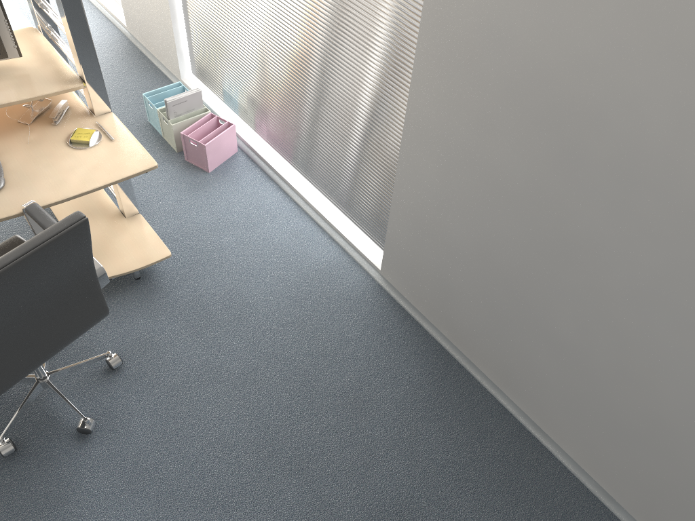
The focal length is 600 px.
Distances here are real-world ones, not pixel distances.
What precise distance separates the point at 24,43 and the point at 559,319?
242cm

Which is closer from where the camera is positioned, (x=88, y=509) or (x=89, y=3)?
(x=88, y=509)

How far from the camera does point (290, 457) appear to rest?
7.69 ft

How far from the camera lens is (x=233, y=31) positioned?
3.20m

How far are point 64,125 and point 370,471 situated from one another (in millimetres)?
1843

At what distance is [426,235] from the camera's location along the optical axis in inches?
98.3

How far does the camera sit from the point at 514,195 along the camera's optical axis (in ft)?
6.55

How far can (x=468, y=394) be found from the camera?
2.57 meters

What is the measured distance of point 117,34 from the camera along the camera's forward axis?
432 cm

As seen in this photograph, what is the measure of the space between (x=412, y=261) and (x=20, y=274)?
157 centimetres

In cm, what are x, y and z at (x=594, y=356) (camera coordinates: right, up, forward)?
(83, -32, 203)

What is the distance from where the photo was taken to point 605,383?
2049mm

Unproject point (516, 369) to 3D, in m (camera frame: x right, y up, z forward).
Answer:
(0.68, -0.44, 2.41)

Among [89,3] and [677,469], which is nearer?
[677,469]

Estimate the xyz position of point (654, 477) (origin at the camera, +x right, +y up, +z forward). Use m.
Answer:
(1.05, -0.74, 2.06)

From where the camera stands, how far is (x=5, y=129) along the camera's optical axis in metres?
2.40

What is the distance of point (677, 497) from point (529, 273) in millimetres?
888

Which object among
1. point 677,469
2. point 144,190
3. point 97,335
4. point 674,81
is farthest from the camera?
point 144,190

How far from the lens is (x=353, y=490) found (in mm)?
2273

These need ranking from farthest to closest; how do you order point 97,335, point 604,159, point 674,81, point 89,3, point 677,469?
1. point 89,3
2. point 97,335
3. point 677,469
4. point 604,159
5. point 674,81

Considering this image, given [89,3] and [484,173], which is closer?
[484,173]

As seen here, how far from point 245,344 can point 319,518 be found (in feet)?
2.68

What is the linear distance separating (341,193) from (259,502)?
1511 millimetres
